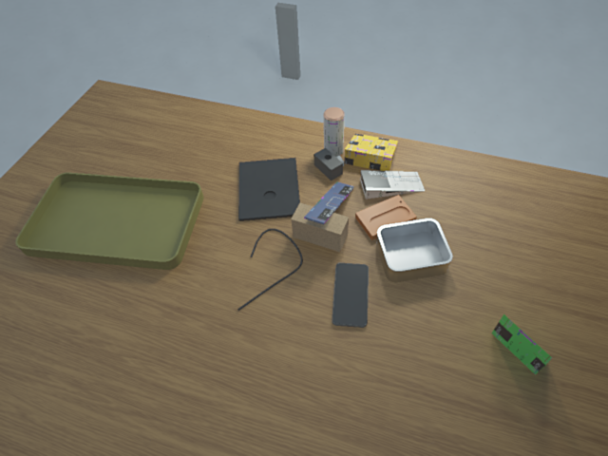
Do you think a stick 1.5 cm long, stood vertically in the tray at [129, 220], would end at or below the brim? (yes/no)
Yes.
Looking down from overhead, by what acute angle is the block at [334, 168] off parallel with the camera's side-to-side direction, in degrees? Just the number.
54
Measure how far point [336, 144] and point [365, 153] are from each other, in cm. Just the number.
8.0
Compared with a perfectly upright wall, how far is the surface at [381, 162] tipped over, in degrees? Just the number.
0
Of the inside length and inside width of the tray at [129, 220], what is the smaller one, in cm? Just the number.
23.6
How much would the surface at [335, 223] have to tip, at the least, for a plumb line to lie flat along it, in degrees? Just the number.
90
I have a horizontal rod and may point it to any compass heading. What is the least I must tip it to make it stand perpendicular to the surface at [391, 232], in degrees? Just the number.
1
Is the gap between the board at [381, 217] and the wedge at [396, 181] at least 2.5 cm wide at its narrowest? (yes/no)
No.
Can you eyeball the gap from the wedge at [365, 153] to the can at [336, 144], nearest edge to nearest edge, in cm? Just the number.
1.3
